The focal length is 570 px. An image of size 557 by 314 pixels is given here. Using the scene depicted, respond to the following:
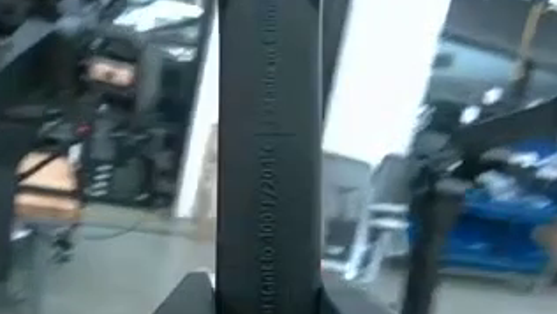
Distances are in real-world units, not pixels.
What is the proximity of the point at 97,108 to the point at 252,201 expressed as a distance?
1.012 ft

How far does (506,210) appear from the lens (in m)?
5.035

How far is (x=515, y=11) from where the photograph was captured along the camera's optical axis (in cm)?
510.4

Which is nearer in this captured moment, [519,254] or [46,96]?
[46,96]

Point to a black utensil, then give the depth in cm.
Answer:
[267,180], 9.5 cm

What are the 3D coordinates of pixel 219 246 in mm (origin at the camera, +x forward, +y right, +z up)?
(94, -10, -15)

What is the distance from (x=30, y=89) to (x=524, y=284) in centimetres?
539.5

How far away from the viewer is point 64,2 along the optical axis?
0.369 m

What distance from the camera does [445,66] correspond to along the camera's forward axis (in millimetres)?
5013

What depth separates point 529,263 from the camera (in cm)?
511.2

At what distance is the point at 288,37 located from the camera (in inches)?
3.86

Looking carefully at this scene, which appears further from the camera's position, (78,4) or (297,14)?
(78,4)

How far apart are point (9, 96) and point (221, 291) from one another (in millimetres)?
282

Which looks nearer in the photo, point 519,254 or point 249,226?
point 249,226

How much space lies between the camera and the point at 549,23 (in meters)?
5.203

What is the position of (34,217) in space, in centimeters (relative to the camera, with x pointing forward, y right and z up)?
(185.5, -82.6, -20.5)

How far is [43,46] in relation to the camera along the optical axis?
1.110 feet
